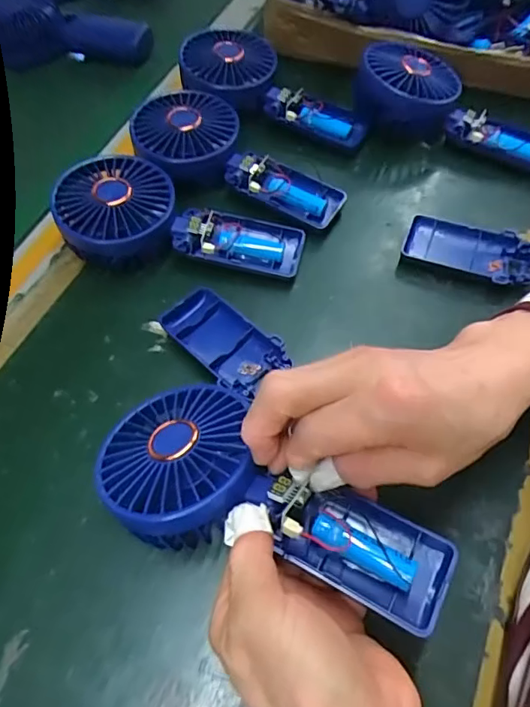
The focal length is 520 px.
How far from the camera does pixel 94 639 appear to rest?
0.267 meters

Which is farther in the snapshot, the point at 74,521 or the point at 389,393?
the point at 74,521

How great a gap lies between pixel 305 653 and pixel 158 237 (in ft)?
0.974

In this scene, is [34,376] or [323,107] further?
[323,107]

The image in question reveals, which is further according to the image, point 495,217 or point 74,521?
point 495,217

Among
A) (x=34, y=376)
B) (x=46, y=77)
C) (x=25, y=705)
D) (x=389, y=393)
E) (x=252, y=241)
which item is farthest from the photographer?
(x=46, y=77)

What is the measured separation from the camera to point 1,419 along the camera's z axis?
0.329m

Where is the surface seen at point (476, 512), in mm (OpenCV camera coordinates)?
(122, 92, 297)

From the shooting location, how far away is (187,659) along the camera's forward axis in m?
0.262

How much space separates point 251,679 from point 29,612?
15.3cm

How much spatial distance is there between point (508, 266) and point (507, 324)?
0.483 feet

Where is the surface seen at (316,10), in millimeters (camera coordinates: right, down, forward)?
(48, -321, 482)

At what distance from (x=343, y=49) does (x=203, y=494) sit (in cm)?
45.8

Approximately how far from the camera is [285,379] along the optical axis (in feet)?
0.710

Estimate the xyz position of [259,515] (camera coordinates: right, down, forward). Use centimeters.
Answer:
(-0.2, 7.2, 22.7)

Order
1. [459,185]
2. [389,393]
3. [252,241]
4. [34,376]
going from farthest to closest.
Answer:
[459,185] → [252,241] → [34,376] → [389,393]

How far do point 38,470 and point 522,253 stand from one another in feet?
1.189

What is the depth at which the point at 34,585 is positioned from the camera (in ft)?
0.922

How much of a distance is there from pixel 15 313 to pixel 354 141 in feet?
1.032

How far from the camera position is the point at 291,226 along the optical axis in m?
0.395

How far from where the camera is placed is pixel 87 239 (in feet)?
1.169

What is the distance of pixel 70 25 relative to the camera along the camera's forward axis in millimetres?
556

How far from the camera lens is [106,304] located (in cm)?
38.2
